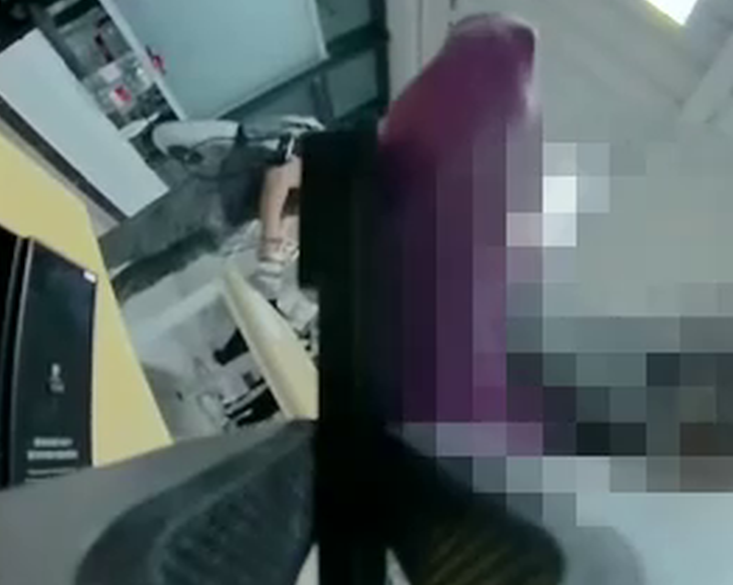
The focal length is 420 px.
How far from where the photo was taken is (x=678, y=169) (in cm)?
179.4

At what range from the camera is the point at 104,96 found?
184.6 centimetres

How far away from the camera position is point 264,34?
236.5 cm

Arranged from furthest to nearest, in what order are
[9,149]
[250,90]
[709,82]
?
[250,90]
[709,82]
[9,149]

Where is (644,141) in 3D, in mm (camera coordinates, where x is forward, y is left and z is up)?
(1882, -1444, 726)

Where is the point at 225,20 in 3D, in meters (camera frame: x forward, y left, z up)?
(2.133, 0.846, 1.625)

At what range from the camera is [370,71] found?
3.193 m

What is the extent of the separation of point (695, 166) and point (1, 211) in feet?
7.948

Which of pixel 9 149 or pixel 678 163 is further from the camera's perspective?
pixel 678 163

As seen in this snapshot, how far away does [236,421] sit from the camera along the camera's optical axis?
2656mm

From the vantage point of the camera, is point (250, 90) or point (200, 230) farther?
point (250, 90)

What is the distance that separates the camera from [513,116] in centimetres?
11.1

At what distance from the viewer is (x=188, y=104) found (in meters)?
2.510

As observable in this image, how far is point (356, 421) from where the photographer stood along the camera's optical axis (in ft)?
0.332

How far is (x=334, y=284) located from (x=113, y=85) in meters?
2.445

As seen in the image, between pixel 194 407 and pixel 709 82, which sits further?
pixel 194 407

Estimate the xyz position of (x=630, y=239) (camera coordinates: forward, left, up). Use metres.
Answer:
(2.301, -1.571, 0.274)

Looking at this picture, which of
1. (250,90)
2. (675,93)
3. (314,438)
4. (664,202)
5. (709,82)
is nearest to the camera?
(314,438)

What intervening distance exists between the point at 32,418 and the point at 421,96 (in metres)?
0.238

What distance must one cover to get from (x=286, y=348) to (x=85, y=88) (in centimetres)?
174.1

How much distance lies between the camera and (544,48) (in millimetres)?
2059

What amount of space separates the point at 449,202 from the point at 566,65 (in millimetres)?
2497

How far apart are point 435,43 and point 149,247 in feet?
8.130
